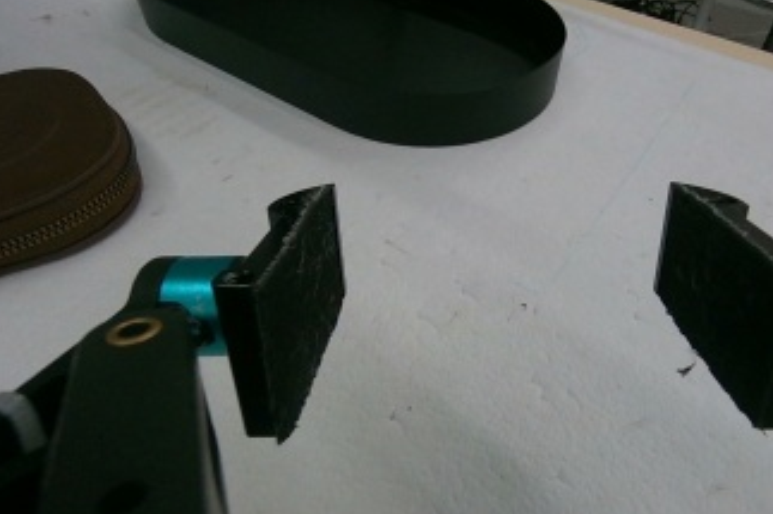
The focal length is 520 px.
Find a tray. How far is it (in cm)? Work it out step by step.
Pixel: (405, 49)
Endpoints: (192, 53), (561, 53)
Apparent size = 561 - 192 = 369 px
Actual size: about 21.4 cm
Depth = focal length * actual size / apparent size = 520 * 21.4 / 369 = 30.2 cm
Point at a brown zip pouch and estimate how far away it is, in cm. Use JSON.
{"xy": [46, 168], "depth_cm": 19.2}
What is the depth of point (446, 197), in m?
0.232
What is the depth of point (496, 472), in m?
0.151
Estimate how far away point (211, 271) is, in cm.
8.5
